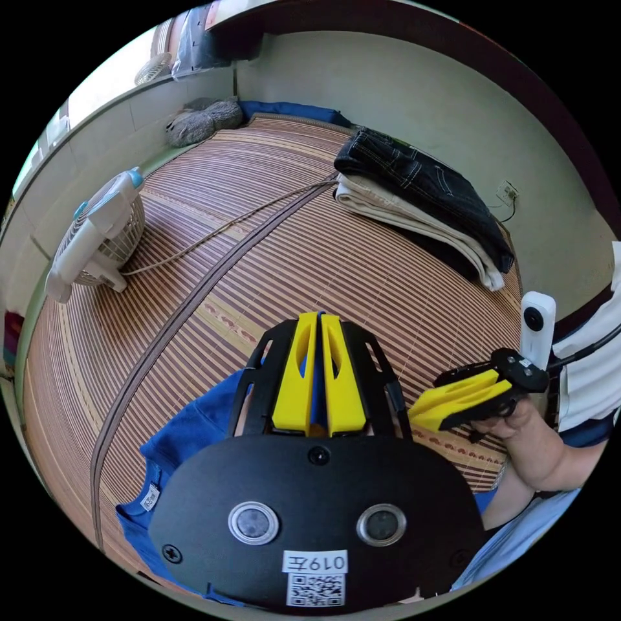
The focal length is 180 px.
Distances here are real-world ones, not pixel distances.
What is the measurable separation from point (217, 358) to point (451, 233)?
0.685 meters

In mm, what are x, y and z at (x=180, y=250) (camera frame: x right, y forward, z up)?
(-387, 426, 192)

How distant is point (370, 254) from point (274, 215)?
0.305 m

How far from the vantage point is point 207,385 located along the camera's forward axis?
31.2 cm

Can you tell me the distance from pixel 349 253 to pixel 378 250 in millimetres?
89

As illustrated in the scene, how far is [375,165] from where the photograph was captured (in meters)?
0.354

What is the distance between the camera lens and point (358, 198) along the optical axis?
0.466 m

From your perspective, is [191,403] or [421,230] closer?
[191,403]

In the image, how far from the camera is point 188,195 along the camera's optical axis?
1.732ft

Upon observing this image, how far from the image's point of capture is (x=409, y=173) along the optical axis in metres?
0.335

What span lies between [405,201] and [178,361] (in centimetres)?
68.8

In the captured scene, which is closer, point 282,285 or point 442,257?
point 282,285

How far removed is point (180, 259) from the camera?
1.357ft

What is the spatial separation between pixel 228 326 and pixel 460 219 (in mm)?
651

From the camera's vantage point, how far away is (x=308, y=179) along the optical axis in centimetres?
59.1

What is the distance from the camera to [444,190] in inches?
16.00

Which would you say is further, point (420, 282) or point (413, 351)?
point (420, 282)

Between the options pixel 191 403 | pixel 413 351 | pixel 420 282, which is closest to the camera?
pixel 191 403

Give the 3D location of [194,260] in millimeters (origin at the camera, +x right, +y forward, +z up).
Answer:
(-322, 415, 150)

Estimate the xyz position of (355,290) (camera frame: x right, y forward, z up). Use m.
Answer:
(0.096, 0.413, 0.061)

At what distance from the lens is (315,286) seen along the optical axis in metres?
0.408

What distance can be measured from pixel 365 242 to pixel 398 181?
0.193 metres

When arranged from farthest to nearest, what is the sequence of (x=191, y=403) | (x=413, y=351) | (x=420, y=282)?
(x=420, y=282)
(x=413, y=351)
(x=191, y=403)
